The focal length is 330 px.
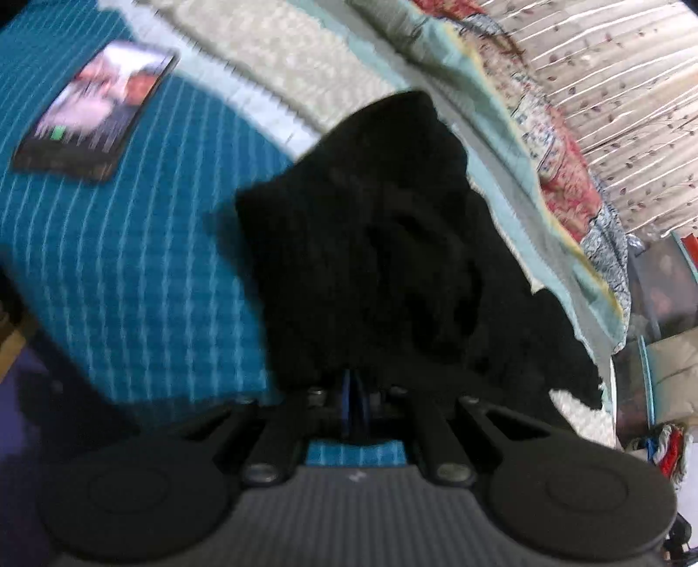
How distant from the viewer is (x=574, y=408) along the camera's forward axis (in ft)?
1.52

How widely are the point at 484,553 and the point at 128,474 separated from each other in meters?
0.07

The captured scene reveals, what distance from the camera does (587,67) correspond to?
2.527 feet

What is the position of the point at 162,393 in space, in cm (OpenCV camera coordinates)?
(-8.7, 4.1, 12.3)

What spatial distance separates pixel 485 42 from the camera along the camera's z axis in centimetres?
61.7

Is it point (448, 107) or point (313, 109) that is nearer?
point (313, 109)

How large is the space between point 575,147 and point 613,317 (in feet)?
1.78

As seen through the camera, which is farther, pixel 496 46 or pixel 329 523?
pixel 496 46

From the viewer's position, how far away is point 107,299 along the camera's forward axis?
4.67 inches

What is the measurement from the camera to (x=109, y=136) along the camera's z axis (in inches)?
5.15

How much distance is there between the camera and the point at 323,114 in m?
0.26

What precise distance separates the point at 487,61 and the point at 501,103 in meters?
0.16

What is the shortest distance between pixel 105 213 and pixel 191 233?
5.1 centimetres

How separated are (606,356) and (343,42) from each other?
1.06 metres

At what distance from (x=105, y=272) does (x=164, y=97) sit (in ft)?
0.46

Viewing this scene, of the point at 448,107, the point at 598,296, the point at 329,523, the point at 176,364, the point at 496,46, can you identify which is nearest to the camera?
the point at 329,523

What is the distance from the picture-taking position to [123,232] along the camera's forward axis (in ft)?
0.43

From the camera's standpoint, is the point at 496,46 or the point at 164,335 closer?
the point at 164,335

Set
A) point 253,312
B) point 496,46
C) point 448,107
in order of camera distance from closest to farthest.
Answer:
point 253,312, point 448,107, point 496,46

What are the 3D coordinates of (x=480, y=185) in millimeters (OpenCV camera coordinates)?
(203, -190, 486)

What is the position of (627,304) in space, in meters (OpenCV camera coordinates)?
(0.917, 0.011, 0.825)

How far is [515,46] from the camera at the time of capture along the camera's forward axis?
643 millimetres

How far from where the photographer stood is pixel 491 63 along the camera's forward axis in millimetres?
578
